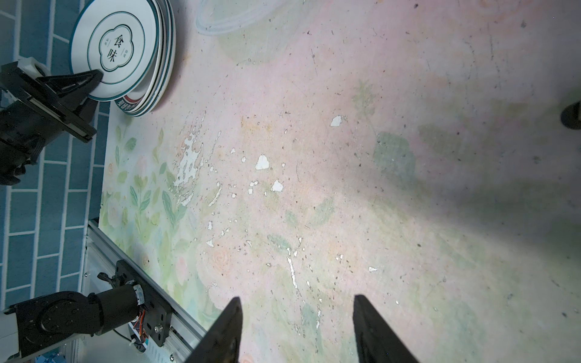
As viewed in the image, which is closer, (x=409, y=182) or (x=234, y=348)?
(x=234, y=348)

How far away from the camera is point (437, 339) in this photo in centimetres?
16.3

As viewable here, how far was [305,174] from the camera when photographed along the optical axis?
0.732 feet

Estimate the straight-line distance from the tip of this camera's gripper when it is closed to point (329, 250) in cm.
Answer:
12.0

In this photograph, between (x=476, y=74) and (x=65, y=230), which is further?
(x=65, y=230)

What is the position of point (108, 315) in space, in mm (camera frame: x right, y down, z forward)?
(-297, 192, 328)

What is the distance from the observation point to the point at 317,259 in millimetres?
215

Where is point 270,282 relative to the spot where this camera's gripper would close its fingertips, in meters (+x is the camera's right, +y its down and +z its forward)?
(-0.027, 0.056, 0.150)

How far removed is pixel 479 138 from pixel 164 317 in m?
0.462

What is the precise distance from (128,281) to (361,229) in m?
0.445

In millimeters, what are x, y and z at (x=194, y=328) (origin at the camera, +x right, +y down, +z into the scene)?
(-153, 203, 315)

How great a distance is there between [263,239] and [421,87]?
215mm

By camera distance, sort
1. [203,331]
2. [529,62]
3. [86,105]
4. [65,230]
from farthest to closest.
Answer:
[65,230] > [86,105] > [203,331] > [529,62]

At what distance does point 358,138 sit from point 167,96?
34.8 centimetres

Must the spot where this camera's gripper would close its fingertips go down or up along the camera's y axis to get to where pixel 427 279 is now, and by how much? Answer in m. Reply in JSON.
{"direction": "down", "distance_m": 0.019}

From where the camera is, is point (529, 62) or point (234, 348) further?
point (529, 62)

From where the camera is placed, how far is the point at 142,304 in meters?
0.367

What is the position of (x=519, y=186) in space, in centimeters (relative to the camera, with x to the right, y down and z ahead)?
(15.7, -0.1, 14.1)

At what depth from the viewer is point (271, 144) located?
0.247m

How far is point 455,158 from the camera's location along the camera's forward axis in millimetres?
159

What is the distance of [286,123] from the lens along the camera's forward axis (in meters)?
0.237

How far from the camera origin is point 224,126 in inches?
11.36

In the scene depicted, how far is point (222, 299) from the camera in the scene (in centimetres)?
28.6

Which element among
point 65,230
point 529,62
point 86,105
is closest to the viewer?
point 529,62

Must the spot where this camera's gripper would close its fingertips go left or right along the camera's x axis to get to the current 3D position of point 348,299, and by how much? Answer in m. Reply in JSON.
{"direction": "right", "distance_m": 0.053}

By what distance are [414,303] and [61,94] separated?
510 millimetres

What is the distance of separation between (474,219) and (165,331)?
44.5 centimetres
